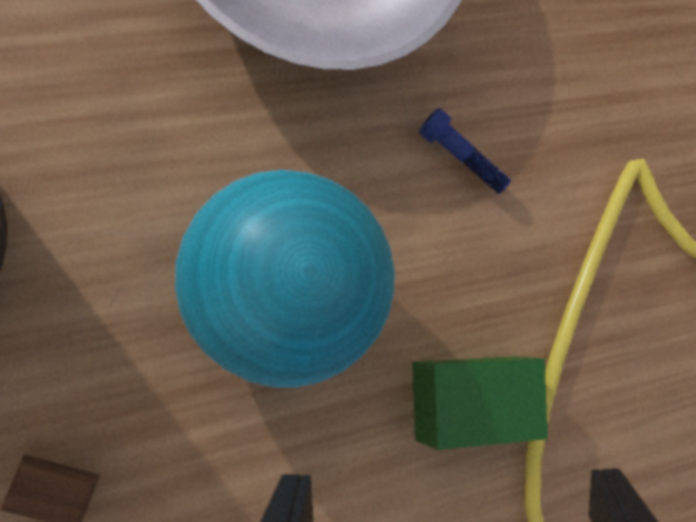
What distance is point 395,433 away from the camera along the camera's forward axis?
0.268 meters

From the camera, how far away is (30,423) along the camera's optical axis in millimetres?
237

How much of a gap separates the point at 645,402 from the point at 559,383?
0.140 ft

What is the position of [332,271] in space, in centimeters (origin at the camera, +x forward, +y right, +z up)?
(19.9, -0.4, -0.3)

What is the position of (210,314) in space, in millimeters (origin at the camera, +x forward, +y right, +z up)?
(203, -37, -15)

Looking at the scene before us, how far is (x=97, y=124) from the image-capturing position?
0.251 metres

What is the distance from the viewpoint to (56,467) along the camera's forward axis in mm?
230

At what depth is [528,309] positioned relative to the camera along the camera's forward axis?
0.942ft

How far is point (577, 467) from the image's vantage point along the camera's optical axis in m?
0.287

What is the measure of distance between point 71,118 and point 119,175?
0.91 inches

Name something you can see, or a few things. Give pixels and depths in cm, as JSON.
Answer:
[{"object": "block", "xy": [479, 402], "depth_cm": 25.3}, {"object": "ball", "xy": [284, 278], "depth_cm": 19.5}, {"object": "bolt", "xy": [462, 150], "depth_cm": 27.5}]

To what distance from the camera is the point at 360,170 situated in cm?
27.4

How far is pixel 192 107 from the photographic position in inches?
10.21

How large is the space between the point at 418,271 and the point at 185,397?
0.096 metres
